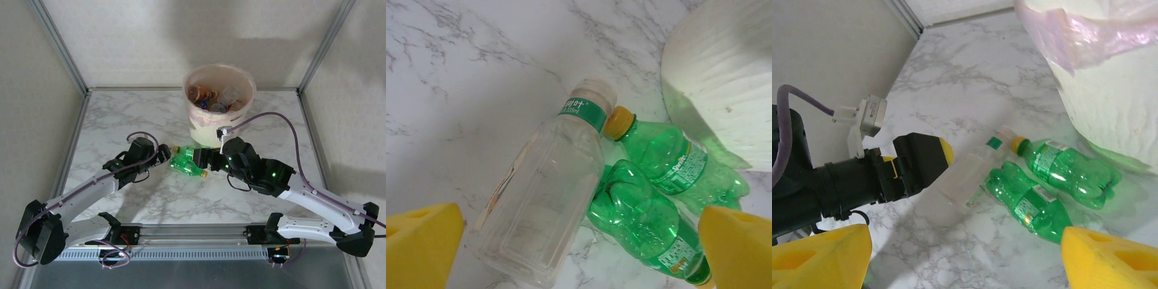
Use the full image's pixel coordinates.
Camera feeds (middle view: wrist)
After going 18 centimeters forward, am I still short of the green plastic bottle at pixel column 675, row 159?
no

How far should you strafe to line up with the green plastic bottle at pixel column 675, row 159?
8.3 centimeters right

